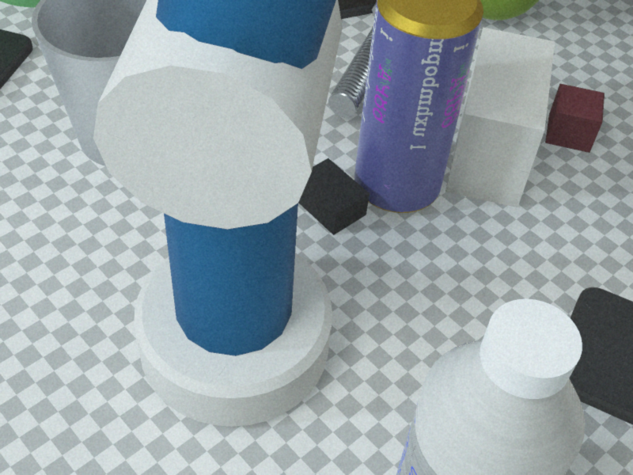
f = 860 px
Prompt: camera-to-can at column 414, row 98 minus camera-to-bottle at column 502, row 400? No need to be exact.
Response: It's 16 centimetres deeper.

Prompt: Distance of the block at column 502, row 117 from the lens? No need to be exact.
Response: Roughly 48 centimetres from the viewpoint.

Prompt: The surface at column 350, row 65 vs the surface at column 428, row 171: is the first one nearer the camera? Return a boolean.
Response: False

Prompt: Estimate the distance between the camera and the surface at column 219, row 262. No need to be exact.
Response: The camera is 35 centimetres from the surface at column 219, row 262.

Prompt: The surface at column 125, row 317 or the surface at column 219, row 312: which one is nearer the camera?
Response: That would be the surface at column 219, row 312.

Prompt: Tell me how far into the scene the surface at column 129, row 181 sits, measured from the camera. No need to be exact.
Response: About 30 centimetres.

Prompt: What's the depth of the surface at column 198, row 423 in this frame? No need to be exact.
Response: It's about 42 centimetres away.

